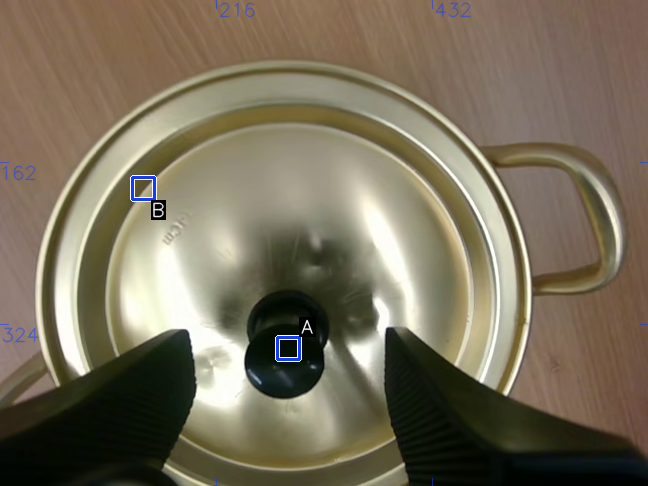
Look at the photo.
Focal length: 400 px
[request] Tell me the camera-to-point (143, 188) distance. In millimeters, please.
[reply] about 132 millimeters
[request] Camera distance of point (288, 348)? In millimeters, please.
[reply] about 112 millimeters
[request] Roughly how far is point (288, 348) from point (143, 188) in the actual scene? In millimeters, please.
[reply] about 73 millimeters
